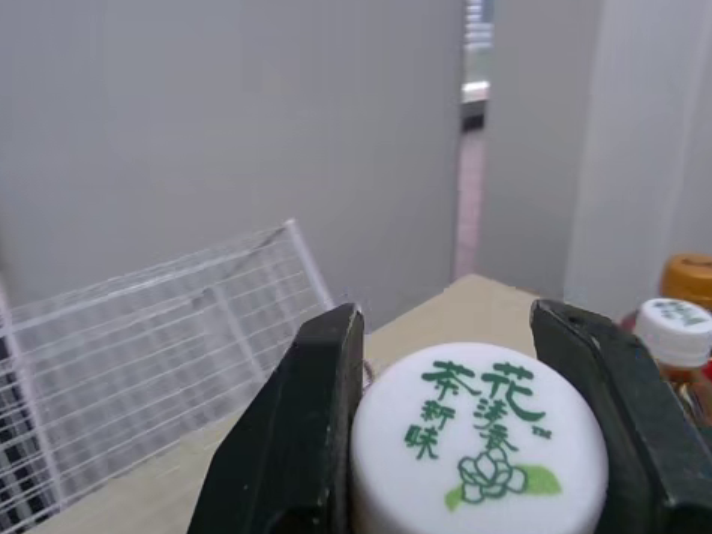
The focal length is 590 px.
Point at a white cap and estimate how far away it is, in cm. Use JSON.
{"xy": [480, 464], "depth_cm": 6.6}
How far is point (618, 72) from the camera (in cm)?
83.0
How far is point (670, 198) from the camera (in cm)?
103.1
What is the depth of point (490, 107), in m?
0.96
